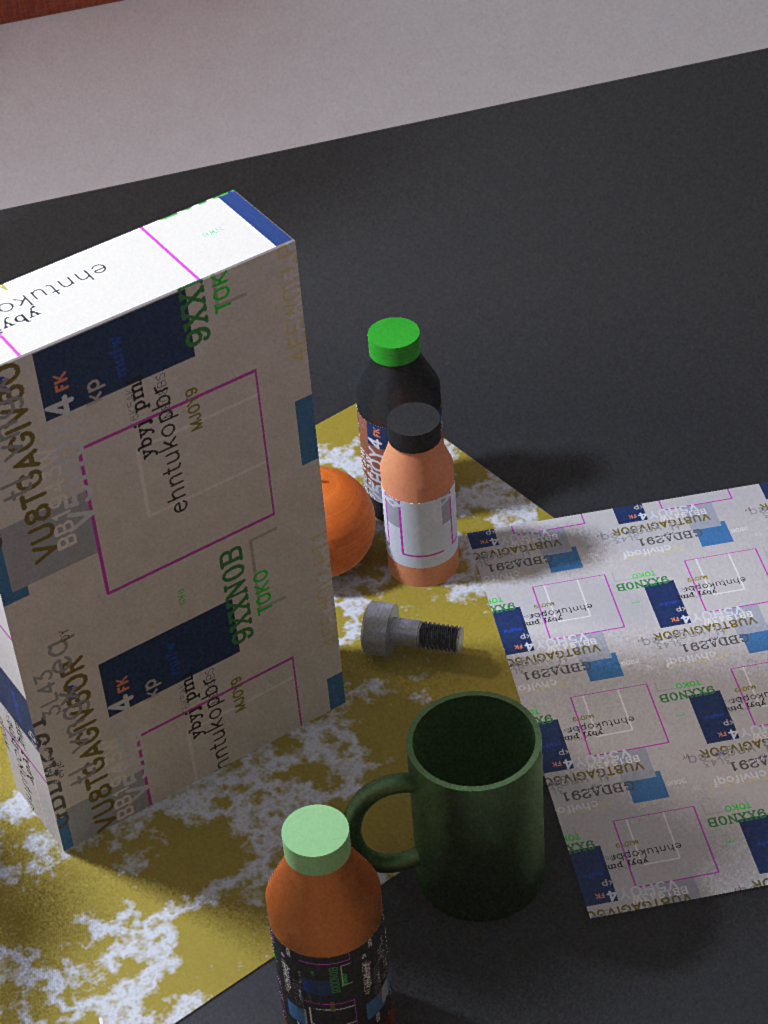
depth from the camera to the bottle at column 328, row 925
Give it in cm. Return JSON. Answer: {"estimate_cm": 97.1}
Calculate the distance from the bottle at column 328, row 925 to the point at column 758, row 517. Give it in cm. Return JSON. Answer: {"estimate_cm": 45.5}
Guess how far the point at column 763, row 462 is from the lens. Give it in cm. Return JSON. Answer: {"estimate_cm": 134.5}
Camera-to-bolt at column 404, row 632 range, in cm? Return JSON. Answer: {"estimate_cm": 122.2}
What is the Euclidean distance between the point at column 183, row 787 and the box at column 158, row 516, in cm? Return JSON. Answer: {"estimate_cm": 18.8}
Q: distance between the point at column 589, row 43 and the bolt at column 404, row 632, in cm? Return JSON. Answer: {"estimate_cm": 205.0}
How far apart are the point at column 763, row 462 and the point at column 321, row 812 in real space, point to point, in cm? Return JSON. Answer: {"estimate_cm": 48.5}
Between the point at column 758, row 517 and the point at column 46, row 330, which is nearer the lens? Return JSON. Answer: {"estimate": "point at column 46, row 330"}
